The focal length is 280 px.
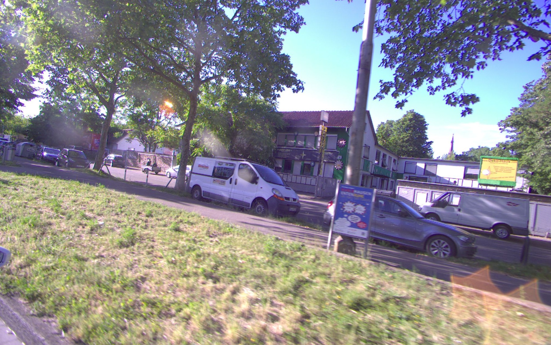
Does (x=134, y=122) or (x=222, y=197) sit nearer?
(x=222, y=197)

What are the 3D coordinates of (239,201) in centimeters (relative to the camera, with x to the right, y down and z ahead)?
(-139, 76, 1067)

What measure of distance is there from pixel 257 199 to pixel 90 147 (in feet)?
163

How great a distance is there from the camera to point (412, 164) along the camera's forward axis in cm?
5087

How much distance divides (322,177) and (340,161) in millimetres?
4733

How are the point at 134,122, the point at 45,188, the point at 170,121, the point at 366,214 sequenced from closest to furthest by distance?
the point at 366,214
the point at 45,188
the point at 134,122
the point at 170,121

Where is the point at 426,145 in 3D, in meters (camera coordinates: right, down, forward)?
(32.08, -7.28, 60.85)

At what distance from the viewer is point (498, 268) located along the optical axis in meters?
6.04

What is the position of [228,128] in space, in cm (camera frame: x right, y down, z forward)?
(-517, -538, 3061)

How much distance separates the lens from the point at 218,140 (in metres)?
26.1

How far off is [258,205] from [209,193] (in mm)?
2599

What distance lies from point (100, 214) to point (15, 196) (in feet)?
10.9

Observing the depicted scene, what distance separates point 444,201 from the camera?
15.2 meters

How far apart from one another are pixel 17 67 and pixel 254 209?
597 inches

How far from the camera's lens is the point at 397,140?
62792mm

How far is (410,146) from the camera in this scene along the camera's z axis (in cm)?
5919

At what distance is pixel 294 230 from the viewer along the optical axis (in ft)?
24.9

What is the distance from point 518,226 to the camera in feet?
43.0

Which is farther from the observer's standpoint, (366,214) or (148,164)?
(148,164)

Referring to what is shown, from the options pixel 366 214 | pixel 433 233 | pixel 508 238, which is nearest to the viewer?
pixel 366 214

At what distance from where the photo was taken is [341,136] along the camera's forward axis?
28.4 m

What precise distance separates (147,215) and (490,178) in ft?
73.3

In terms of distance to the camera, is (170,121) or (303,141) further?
(170,121)
